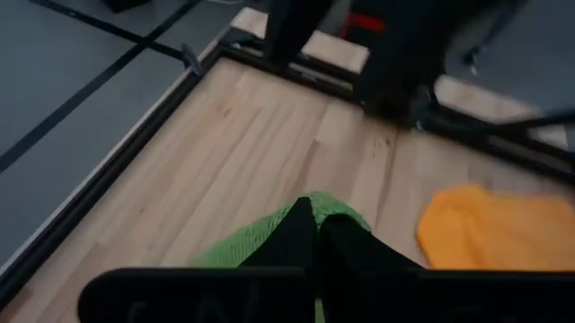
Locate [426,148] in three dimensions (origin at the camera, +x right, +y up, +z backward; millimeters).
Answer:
(253, 29, -537)

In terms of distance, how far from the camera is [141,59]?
5.672 feet

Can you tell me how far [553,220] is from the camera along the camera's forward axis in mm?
470

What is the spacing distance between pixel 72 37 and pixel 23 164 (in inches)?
36.22

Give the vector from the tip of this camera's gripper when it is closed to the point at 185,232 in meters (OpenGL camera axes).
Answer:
(-0.156, -0.077, -0.297)

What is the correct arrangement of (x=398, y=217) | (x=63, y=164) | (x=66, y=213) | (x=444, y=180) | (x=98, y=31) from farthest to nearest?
1. (x=98, y=31)
2. (x=63, y=164)
3. (x=444, y=180)
4. (x=398, y=217)
5. (x=66, y=213)

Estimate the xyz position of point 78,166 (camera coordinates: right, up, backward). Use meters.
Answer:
(-0.966, -0.010, -1.319)

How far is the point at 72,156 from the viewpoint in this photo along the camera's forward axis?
1.343 m

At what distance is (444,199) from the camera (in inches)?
18.36

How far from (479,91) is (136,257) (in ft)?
2.388

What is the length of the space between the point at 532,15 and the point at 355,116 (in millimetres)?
2924

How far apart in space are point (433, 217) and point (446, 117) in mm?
210

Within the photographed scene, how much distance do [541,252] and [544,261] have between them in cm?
1.3

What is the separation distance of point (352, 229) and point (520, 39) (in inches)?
116.52

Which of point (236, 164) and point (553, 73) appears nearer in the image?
point (236, 164)

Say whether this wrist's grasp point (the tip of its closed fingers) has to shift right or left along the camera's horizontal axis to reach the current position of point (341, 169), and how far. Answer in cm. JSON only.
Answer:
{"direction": "right", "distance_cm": 7.8}

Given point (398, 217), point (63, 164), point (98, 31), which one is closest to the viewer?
point (398, 217)

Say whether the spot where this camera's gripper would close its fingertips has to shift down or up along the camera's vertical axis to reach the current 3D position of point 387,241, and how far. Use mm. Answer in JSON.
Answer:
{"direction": "down", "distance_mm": 97}

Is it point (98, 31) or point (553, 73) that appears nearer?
point (98, 31)

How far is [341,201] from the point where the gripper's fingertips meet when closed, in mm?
361

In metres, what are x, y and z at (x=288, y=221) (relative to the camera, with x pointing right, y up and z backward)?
(0.000, -0.016, -0.083)

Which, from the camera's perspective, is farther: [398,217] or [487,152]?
[487,152]

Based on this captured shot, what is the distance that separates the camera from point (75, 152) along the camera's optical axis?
4.441 ft

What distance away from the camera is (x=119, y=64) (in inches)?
66.41

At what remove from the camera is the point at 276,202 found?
44.7cm

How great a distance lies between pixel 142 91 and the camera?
1596 mm

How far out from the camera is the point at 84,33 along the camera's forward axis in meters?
1.787
